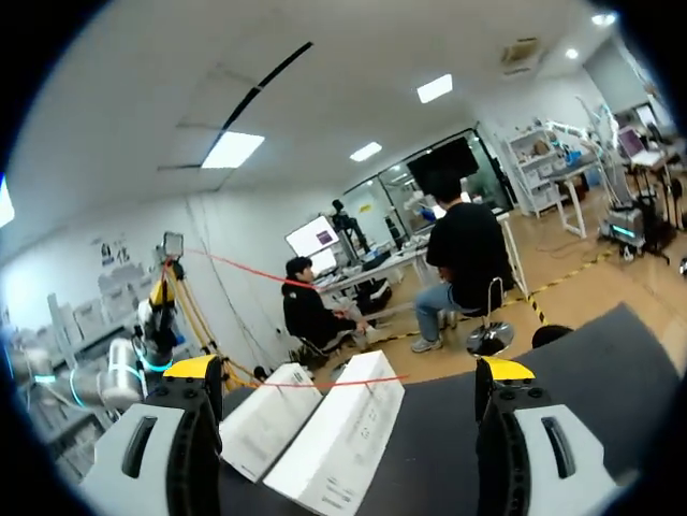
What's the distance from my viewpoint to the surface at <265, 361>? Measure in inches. 99.9 in.
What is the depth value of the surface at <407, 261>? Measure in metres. 1.803 m.
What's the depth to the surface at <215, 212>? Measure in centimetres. 273.8 cm.
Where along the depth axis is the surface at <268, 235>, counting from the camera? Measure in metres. 3.491 m.
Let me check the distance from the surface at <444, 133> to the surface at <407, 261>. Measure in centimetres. 497.7 cm.
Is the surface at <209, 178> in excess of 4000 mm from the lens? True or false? False.
